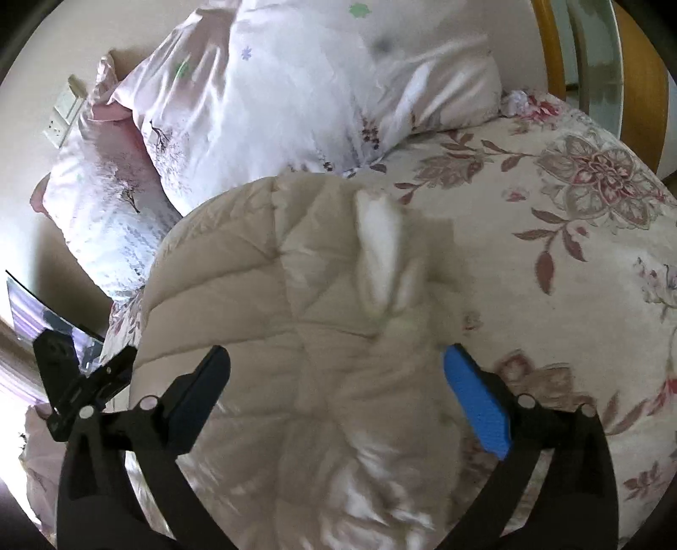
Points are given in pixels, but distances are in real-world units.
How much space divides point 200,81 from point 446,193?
333 mm

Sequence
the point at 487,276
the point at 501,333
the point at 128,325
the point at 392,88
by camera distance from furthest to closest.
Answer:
the point at 128,325 > the point at 392,88 > the point at 487,276 > the point at 501,333

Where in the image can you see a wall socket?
[64,110]

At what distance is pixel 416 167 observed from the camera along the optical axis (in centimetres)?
27.9

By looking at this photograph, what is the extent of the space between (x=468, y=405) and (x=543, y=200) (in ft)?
0.693

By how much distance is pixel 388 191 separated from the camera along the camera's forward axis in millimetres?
280

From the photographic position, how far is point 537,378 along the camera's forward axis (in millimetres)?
123

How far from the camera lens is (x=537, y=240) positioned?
0.169 m

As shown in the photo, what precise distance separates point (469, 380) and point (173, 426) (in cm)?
10.6

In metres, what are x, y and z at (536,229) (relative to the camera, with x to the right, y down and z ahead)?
(0.169, -0.042, 0.173)

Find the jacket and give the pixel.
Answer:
(275,317)

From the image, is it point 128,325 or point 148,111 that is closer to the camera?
point 148,111

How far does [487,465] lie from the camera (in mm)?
110

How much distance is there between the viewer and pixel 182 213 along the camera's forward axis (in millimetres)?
364

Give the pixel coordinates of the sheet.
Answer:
[571, 254]

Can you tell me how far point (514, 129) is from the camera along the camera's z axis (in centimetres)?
23.9

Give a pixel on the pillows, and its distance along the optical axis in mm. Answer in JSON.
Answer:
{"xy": [317, 85], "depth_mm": 217}

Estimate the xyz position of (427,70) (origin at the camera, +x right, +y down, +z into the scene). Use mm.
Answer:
(96, -226, 204)

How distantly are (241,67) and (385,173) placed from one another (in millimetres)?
221

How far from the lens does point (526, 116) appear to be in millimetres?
240

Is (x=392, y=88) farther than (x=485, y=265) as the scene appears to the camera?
Yes
